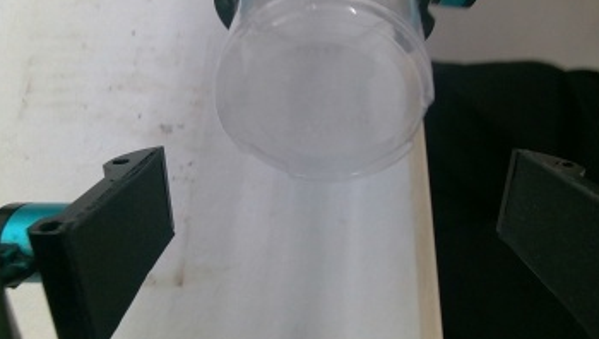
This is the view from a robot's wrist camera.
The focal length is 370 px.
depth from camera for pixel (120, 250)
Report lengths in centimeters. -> roughly 7.9 cm
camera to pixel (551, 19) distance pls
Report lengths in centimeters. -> roughly 96.4 cm
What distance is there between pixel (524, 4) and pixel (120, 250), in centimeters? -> roughly 119.6 cm
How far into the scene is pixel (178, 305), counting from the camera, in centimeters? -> roughly 21.4 cm
